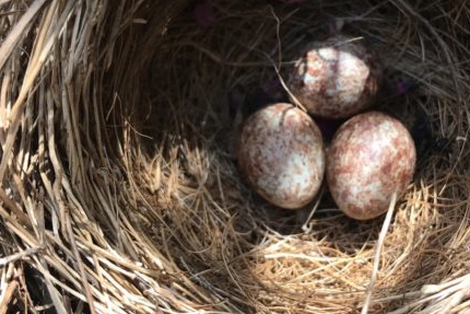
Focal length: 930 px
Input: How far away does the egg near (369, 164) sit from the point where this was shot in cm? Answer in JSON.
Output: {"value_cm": 16.7}
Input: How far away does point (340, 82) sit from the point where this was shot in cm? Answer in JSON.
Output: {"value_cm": 17.3}
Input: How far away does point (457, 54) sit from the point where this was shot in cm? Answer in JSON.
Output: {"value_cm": 18.0}
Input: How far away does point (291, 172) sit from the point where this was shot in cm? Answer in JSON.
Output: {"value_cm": 17.0}
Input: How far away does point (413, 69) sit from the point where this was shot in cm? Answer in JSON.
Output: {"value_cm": 18.5}
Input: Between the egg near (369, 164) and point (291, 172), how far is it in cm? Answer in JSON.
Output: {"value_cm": 1.5}
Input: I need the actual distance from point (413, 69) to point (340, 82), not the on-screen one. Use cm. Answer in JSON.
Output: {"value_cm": 1.9}
